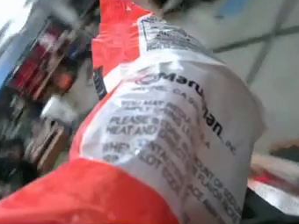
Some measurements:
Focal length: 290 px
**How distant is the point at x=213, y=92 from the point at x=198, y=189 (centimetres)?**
Approx. 2.7 centimetres.

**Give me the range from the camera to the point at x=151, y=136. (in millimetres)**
Approx. 64 millimetres.

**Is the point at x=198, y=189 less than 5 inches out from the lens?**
Yes.

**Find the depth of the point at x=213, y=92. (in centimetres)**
Approx. 7.8 centimetres.

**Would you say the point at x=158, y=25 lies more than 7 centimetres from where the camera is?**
Yes.

